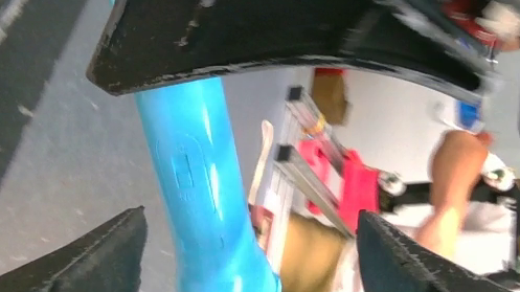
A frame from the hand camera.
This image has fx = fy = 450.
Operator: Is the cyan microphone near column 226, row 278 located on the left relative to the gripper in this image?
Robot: Yes
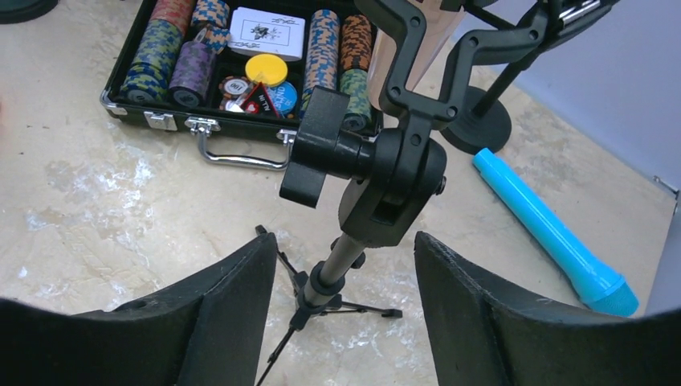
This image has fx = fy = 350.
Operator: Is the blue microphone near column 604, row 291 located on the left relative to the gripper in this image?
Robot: No
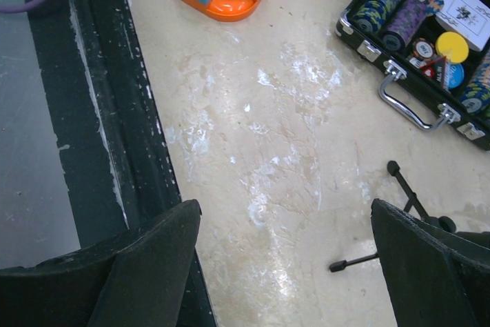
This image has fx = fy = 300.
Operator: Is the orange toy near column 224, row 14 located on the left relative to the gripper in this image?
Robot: Yes
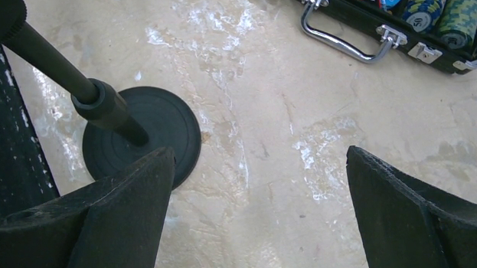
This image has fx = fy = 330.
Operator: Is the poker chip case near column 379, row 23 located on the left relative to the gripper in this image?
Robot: No
